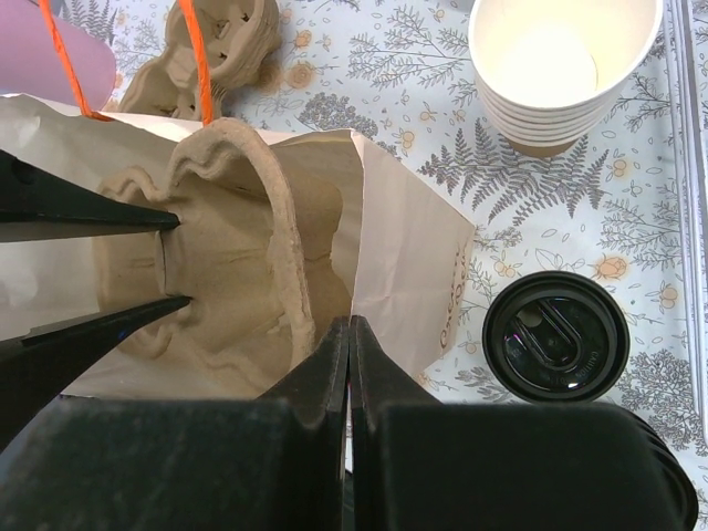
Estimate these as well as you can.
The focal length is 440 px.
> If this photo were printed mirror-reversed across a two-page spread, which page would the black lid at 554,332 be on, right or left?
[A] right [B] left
B
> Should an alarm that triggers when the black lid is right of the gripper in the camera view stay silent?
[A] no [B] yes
A
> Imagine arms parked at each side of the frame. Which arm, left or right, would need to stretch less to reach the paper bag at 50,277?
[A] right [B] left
B
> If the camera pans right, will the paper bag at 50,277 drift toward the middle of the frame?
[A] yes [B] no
B
